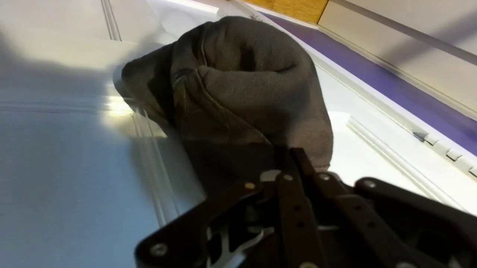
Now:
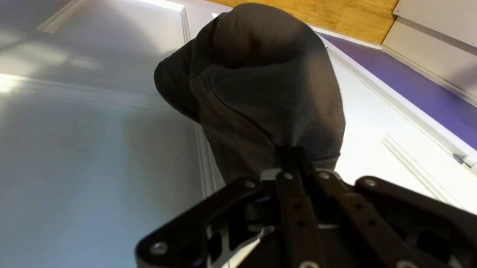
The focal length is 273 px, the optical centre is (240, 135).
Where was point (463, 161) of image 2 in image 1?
[425, 139]
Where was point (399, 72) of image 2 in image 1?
[339, 51]
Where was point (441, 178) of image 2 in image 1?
[414, 161]
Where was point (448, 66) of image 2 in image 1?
[382, 44]
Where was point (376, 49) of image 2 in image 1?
[313, 29]
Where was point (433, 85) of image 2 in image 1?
[370, 63]
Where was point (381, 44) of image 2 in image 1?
[317, 23]
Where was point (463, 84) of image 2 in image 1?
[395, 62]
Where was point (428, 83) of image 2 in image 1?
[366, 61]
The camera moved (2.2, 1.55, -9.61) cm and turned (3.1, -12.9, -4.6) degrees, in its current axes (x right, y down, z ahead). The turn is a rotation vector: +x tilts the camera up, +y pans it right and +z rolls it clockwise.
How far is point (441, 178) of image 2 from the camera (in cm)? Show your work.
Match in image 1: (414, 161)
Lens distortion: small
Corrected for the turn = (414, 161) rotated by (-3.1, 12.9, 4.6) degrees = (515, 203)
Disparity in x = 515 - 441 = 74 px
Pixels from centre = 515 - 240 = 275 px
Depth = (focal length * move right - pixels from centre * move ahead) / disparity = (273 * 2.2 - 275 * (-9.61)) / 74 = (600.6 - (-2642.75)) / 74 = 3243.35 / 74 = 43.8 cm
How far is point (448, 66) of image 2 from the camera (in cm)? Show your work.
Match in image 1: (382, 44)
Lens distortion: small
Corrected for the turn = (382, 44) rotated by (-3.1, 12.9, 4.6) degrees = (476, 63)
Disparity in x = 476 - 448 = 28 px
Pixels from centre = 476 - 240 = 236 px
Depth = (focal length * move right - pixels from centre * move ahead) / disparity = (273 * 2.2 - 236 * (-9.61)) / 28 = (600.6 - (-2267.96)) / 28 = 2868.56 / 28 = 102.4 cm
